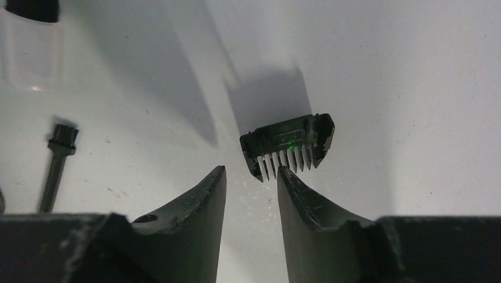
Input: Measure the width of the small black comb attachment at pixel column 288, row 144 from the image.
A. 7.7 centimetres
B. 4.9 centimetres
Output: B
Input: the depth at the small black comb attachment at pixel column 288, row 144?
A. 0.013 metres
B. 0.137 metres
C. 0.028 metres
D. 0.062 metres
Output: B
